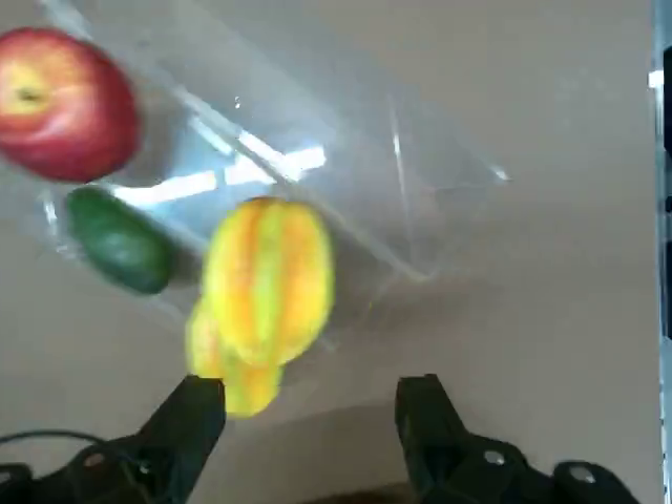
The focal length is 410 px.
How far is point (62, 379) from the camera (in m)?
0.382
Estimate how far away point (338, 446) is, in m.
0.406
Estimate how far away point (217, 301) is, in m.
0.230
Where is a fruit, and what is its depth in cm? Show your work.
Location: (68, 112)
Endpoints: (69, 36), (69, 181)
Span in the image = 181 - 36 = 145 px
True span: about 7.2 cm
Depth = focal length * true span / span in the image = 410 * 7.2 / 145 = 20.4 cm
